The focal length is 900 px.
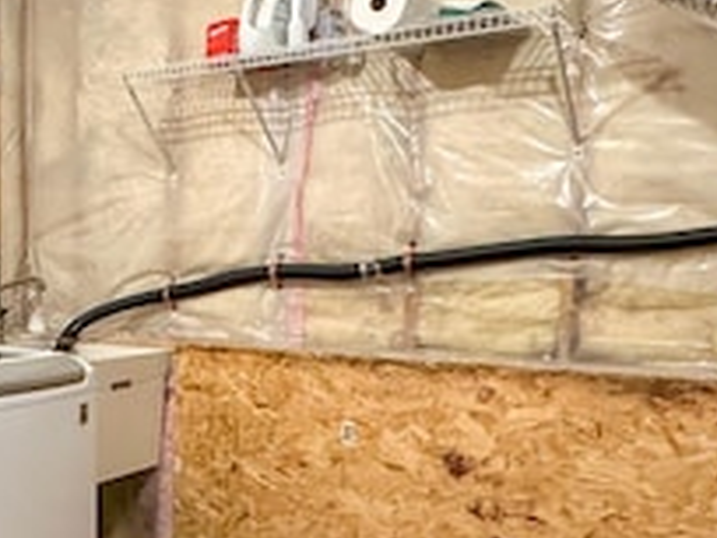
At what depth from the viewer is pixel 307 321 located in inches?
105

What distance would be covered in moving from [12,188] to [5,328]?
0.50 metres

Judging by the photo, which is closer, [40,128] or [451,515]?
[451,515]

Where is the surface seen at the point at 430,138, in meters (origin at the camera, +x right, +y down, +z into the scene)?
(0.15, -0.33, 2.55)

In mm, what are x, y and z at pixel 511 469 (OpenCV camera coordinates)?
(346, 498, 2373)

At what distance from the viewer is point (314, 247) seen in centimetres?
267

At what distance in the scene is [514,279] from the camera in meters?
2.46

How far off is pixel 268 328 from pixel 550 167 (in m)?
0.86

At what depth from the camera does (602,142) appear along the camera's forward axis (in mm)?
2390

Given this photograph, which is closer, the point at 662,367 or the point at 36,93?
the point at 662,367

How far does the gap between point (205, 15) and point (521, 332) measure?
4.30ft

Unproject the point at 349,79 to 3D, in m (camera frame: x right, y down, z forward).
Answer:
(-0.05, -0.51, 2.63)

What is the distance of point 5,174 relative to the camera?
300 cm

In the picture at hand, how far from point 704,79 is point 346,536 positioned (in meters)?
1.37

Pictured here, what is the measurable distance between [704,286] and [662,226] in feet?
0.52

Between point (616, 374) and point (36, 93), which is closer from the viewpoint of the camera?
point (616, 374)

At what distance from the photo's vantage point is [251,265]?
274cm

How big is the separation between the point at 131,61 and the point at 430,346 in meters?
1.31

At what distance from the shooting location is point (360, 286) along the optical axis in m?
2.61

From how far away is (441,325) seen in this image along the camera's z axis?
252cm

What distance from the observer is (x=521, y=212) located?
2459 mm
